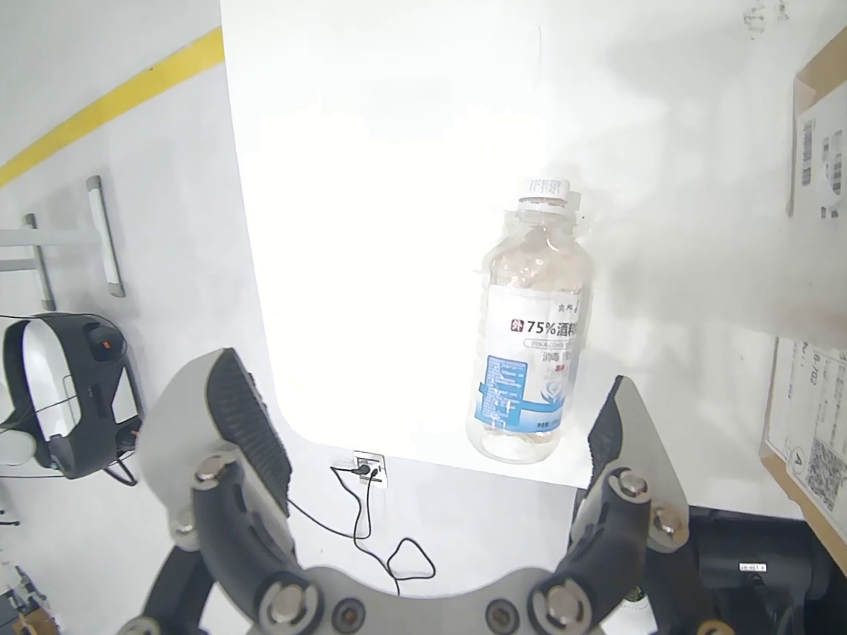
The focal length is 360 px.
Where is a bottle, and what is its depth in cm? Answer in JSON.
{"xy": [534, 275], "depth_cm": 20.8}
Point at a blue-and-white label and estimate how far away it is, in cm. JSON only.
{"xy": [530, 328], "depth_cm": 21.4}
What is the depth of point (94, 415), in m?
1.394
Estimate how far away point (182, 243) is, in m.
1.257
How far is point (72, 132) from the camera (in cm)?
135.3
